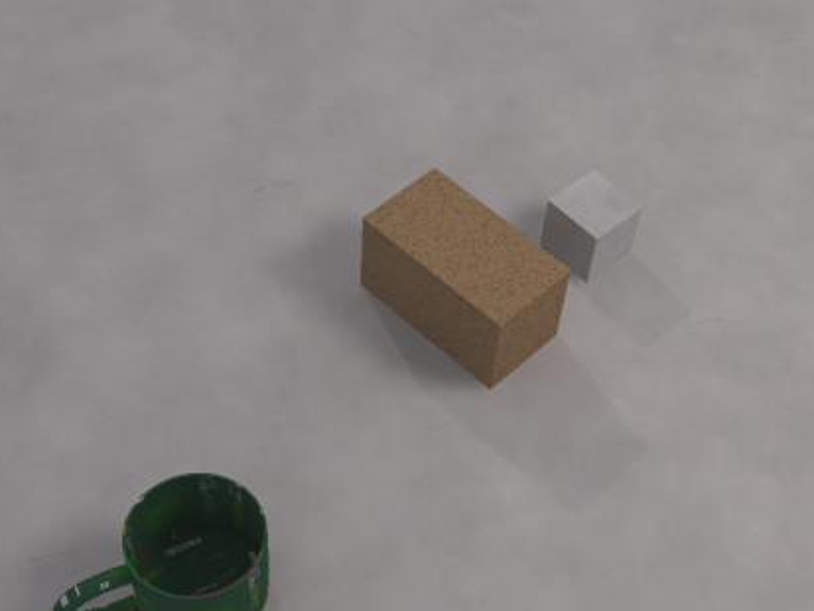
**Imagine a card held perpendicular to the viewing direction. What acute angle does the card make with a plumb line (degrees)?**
51 deg

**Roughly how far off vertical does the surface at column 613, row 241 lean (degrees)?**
1 deg

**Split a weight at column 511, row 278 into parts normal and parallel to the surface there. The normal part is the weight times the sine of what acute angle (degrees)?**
90 deg

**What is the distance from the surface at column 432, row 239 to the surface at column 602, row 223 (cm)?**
11.3 centimetres

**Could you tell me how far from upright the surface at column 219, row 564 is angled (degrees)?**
90 deg

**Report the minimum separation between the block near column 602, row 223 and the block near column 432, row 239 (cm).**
4.4 centimetres

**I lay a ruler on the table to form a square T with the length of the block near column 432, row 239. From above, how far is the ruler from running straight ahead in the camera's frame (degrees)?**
45 deg

